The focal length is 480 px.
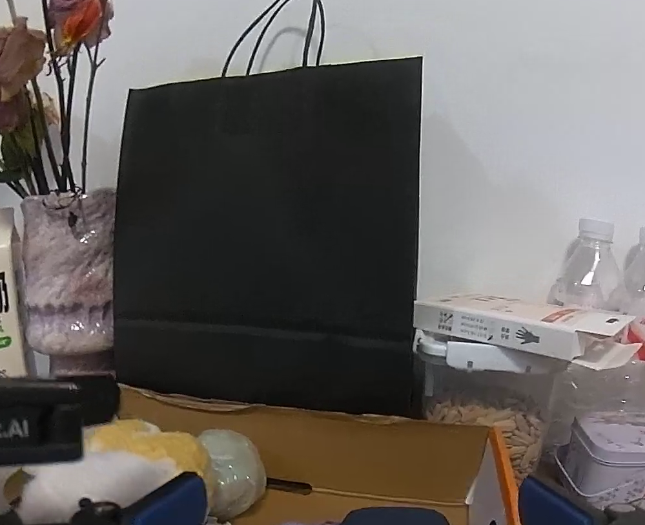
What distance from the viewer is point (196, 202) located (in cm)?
36.2

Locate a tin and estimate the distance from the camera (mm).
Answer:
(631, 470), 271 mm

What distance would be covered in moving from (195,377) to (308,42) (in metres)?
0.33

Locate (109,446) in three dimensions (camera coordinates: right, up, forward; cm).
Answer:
(-11.7, -9.3, 22.7)

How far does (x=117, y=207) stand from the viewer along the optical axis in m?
0.38

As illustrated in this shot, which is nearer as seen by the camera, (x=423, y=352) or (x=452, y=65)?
(x=423, y=352)

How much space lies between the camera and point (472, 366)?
0.31 metres

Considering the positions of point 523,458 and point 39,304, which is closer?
point 523,458

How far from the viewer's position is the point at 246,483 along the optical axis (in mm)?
290

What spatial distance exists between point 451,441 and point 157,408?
236 mm

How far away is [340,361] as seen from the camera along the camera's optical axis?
13.28 inches

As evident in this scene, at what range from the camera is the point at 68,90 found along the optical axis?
0.34 metres

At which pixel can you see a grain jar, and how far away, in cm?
(486,415), 32.7 cm

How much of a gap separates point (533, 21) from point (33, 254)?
506mm

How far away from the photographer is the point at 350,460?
330 millimetres

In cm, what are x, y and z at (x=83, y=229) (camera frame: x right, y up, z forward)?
(-20.9, 3.8, 38.6)

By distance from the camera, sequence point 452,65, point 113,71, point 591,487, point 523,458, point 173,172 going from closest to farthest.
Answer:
point 591,487 → point 523,458 → point 173,172 → point 452,65 → point 113,71

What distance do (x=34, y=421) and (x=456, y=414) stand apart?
11.56 inches

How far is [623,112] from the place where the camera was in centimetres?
37.7
